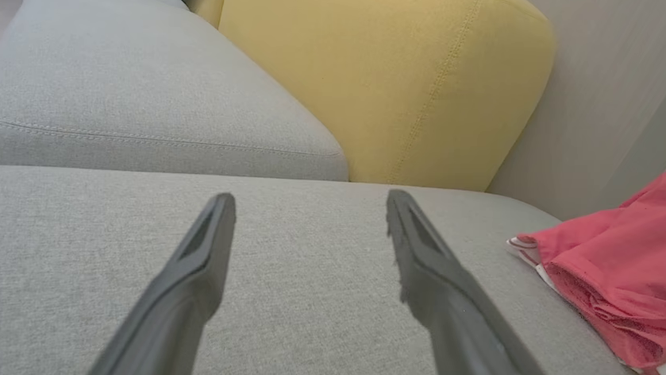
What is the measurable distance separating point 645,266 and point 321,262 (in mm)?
289

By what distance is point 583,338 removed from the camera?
1.111 ft

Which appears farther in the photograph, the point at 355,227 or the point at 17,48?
the point at 17,48

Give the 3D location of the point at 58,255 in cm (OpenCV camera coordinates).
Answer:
(-16.2, 4.1, 21.9)

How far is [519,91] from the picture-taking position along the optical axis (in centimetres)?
71.2

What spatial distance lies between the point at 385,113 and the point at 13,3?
7.826 feet

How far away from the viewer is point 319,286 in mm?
273

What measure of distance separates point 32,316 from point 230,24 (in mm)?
1341

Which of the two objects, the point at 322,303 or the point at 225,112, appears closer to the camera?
the point at 322,303

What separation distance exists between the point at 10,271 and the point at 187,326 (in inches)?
7.68

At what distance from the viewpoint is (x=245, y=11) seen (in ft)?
4.008

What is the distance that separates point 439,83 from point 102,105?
1.627 feet

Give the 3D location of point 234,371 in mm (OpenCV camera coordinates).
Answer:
(-50, 93, 195)

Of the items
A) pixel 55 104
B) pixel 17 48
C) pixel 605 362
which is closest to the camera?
pixel 605 362

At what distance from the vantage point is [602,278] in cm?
36.3

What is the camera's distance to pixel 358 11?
2.516 feet

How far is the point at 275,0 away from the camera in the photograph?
106.7 cm

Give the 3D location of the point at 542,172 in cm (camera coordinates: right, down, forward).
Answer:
(41.7, -3.0, 79.6)

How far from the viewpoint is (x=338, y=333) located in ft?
0.793

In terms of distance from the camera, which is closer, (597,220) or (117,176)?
(117,176)

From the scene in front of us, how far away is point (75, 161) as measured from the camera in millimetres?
431

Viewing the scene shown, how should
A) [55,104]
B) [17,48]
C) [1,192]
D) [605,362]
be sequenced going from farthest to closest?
[17,48]
[55,104]
[605,362]
[1,192]

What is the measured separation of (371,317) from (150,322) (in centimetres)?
21.6
